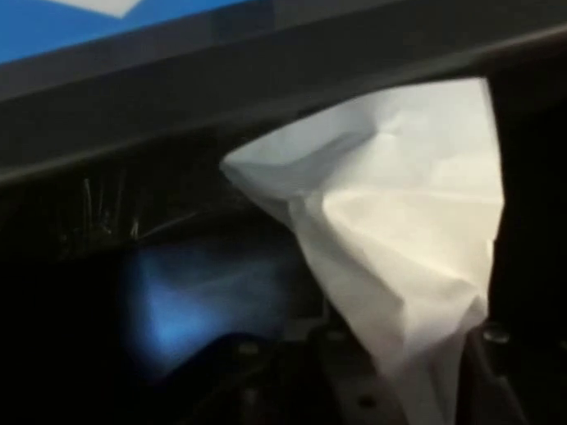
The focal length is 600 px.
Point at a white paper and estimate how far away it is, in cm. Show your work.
Location: (373, 174)
Endpoints: (327, 295), (499, 160)
Size in pixels = √((499 - 327)² + (295 - 160)²) = 219 px
Actual size ≈ 4.8 cm
Distance = focal length × actual size / size in pixels = 600 × 4.8 / 219 = 13.2 cm
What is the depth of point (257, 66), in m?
0.12
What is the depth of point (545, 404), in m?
0.09
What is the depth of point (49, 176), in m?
0.12
